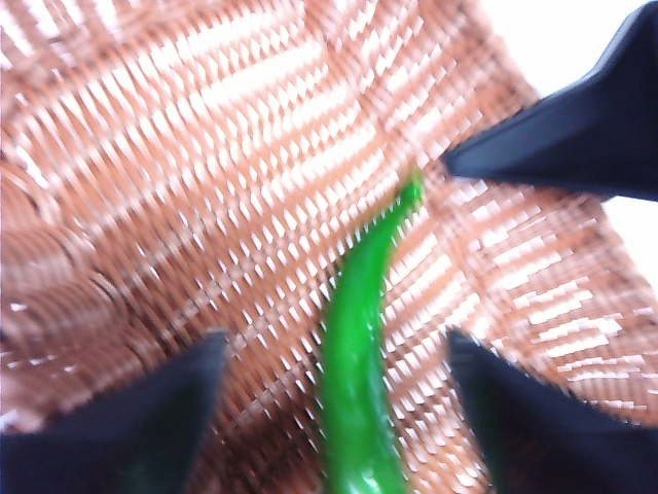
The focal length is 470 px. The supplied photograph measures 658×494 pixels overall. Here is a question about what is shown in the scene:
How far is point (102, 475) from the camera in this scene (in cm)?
7.0

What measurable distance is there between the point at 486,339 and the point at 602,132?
9.5 cm

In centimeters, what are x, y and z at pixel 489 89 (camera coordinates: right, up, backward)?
(6.0, 6.2, -18.3)

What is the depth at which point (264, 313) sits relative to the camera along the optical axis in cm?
17.0

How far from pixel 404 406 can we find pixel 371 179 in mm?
93

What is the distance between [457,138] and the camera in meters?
0.198

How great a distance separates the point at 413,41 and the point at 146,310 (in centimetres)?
14.2

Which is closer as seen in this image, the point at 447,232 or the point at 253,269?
the point at 253,269

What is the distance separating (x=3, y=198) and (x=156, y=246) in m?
0.047

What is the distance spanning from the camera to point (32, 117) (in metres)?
0.160

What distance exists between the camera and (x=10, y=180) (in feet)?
0.490

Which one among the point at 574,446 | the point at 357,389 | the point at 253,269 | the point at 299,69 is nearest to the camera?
the point at 574,446

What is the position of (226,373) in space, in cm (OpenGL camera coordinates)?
(-2.8, -3.2, -11.9)

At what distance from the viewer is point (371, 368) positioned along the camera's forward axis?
0.155m

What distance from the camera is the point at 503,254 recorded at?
7.91 inches

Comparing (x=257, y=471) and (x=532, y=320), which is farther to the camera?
(x=532, y=320)

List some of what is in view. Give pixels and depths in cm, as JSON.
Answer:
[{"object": "cucumber", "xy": [361, 391], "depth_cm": 15.0}]

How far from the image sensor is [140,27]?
169 millimetres
